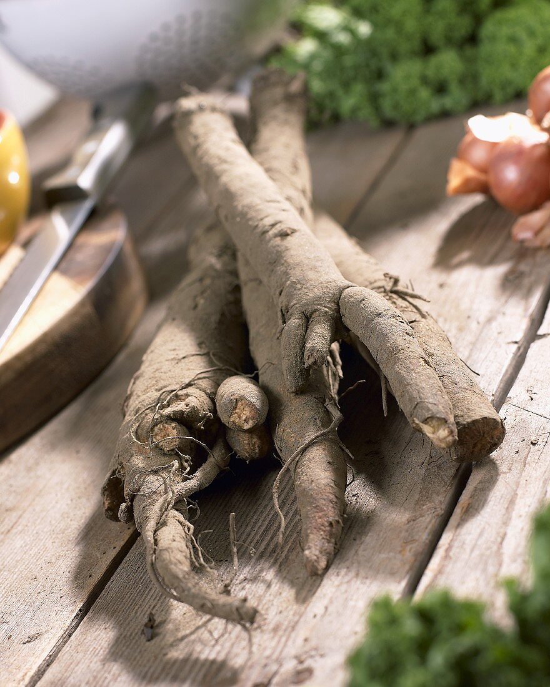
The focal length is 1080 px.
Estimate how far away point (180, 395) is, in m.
0.479
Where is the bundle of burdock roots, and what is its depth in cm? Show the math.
Position in the image: (288, 342)
Endpoints: (239, 618), (300, 78)
Size in pixels = √((300 - 239)² + (618 - 78)²) = 543 px
Actual size ≈ 24.0 cm
Depth = focal length × actual size / size in pixels = 1080 × 24.0 / 543 = 47.7 cm
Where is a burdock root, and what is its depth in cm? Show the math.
Position in the image: (182, 428)
Endpoints: (165, 593), (204, 230)
Size in pixels = √((204 - 165)² + (593 - 230)²) = 365 px
Actual size ≈ 16.1 cm
Depth = focal length × actual size / size in pixels = 1080 × 16.1 / 365 = 47.6 cm
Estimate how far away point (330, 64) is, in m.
0.775
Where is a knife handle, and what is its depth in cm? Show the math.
Position in the image: (102, 145)
Endpoints: (52, 206), (148, 85)
Size in pixels = √((148 - 52)² + (206 - 85)²) = 154 px
Actual size ≈ 10.2 cm
Depth = focal length × actual size / size in pixels = 1080 × 10.2 / 154 = 71.5 cm
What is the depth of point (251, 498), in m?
0.474
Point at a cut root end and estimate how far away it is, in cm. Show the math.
Position in the image: (479, 439)
Endpoints: (453, 458), (502, 421)
Size in pixels = √((502 - 453)² + (458 - 421)²) = 61 px
Actual size ≈ 2.5 cm
Depth = focal length × actual size / size in pixels = 1080 × 2.5 / 61 = 44.3 cm
